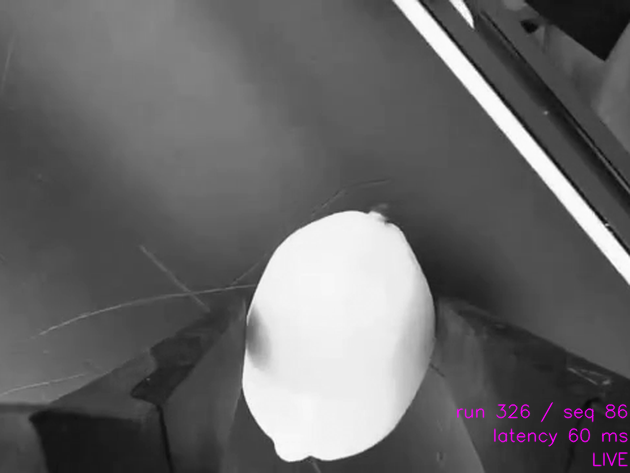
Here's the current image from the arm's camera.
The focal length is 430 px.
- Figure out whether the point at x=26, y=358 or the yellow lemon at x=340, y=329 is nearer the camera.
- the yellow lemon at x=340, y=329
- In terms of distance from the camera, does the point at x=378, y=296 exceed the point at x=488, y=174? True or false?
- false
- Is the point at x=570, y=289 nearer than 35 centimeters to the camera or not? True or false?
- true
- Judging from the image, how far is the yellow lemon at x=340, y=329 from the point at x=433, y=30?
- 10.5 centimeters
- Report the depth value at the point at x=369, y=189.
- 14.5 centimeters
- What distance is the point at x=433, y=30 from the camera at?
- 14.3 centimeters
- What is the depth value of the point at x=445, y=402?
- 14.4 centimeters
